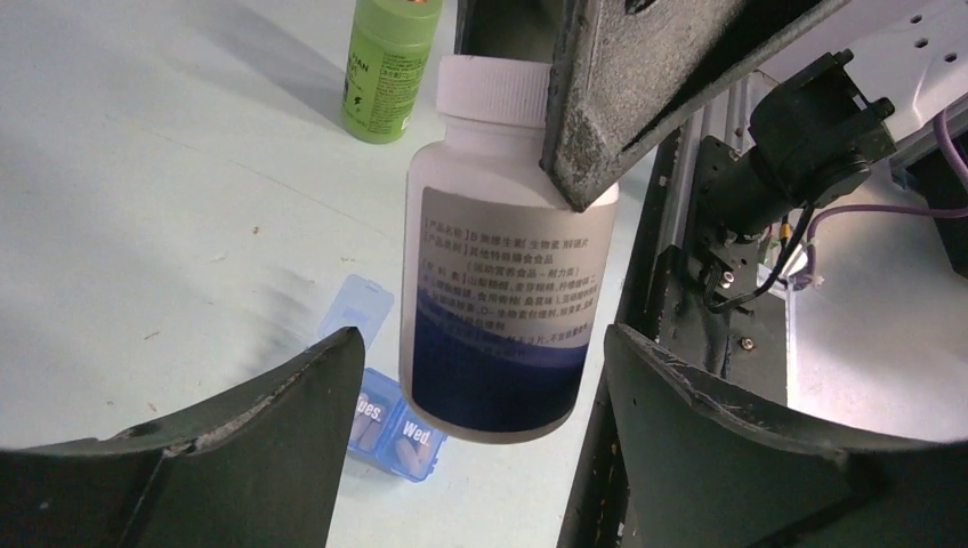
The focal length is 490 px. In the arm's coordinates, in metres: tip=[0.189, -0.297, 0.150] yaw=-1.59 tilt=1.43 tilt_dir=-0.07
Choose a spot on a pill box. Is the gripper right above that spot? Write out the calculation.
Pill box: at (394, 442)
Spot straight below the gripper: (482, 337)
Error right in the image: about -0.005 m
Error up in the image: about -0.005 m
Image right, in the arm's axes = (cos(yaw), sin(yaw)) = (cos(-1.59), sin(-1.59)) = (-0.019, -1.000)
Image up, in the arm's axes = (-sin(yaw), cos(yaw)) = (1.000, -0.019)
Move = error right * image right + error up * image up = -0.005 * (-0.019, -1.000) + (-0.005) * (1.000, -0.019) = (-0.005, 0.005) m
Goal = tip + move = (0.189, -0.297) + (-0.005, 0.005) = (0.184, -0.292) m
Length of the move = sqrt((-0.005)^2 + 0.005^2) = 0.007 m
Lined up (within 0.02 m)? 0.007 < 0.02, so yes
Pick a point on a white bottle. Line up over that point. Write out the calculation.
White bottle: at (506, 254)
Spot straight below the gripper: (482, 337)
Error right in the image: about -0.013 m, after correcting for the viewing angle (in raw pixels, the point is right of the landing spot)
Error up in the image: about -0.006 m, after correcting for the viewing angle (in raw pixels, the point is above the landing spot)
Image right, in the arm's axes = (cos(yaw), sin(yaw)) = (cos(-1.59), sin(-1.59)) = (-0.019, -1.000)
Image up, in the arm's axes = (-sin(yaw), cos(yaw)) = (1.000, -0.019)
Move = error right * image right + error up * image up = -0.013 * (-0.019, -1.000) + (-0.006) * (1.000, -0.019) = (-0.006, 0.013) m
Goal = tip + move = (0.189, -0.297) + (-0.006, 0.013) = (0.183, -0.284) m
Length of the move = sqrt((-0.006)^2 + 0.013^2) = 0.014 m
Lined up already (within 0.02 m)? 0.014 < 0.02, so yes
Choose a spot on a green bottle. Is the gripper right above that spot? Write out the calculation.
Green bottle: at (394, 23)
Spot straight below the gripper: (482, 337)
Error right in the image: about -0.040 m
Error up in the image: about 0.206 m
Image right, in the arm's axes = (cos(yaw), sin(yaw)) = (cos(-1.59), sin(-1.59)) = (-0.019, -1.000)
Image up, in the arm's axes = (-sin(yaw), cos(yaw)) = (1.000, -0.019)
Move = error right * image right + error up * image up = -0.040 * (-0.019, -1.000) + 0.206 * (1.000, -0.019) = (0.207, 0.036) m
Goal = tip + move = (0.189, -0.297) + (0.207, 0.036) = (0.396, -0.261) m
Length of the move = sqrt(0.207^2 + 0.036^2) = 0.210 m
Lined up (within 0.02 m)? 0.210 >= 0.02, so no
